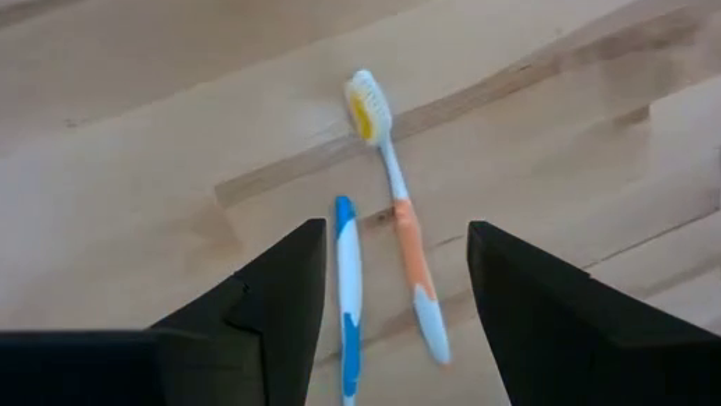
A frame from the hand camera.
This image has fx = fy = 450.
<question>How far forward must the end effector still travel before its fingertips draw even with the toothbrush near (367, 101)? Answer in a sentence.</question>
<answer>The along-axis distance from the fingertips to the toothbrush near (367, 101) works out to 10.1 cm.</answer>
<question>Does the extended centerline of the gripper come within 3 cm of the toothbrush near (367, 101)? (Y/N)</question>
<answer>Y</answer>
